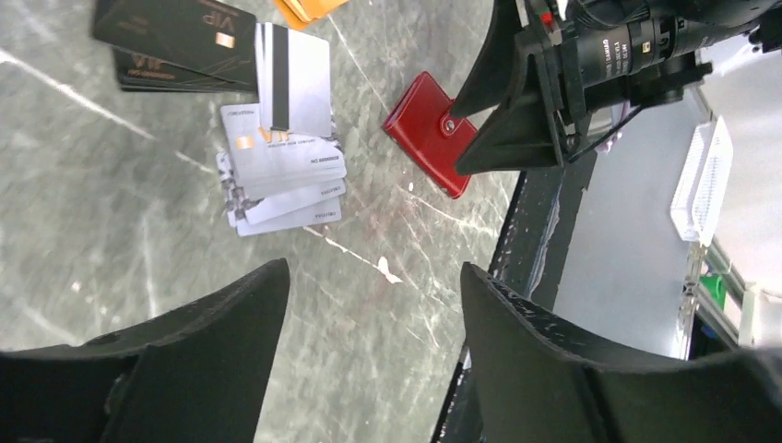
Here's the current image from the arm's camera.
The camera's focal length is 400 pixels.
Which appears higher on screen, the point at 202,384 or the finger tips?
the finger tips
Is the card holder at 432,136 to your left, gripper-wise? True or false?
false
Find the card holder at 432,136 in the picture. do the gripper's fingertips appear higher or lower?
lower
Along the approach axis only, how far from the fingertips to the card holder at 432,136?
22.4 cm
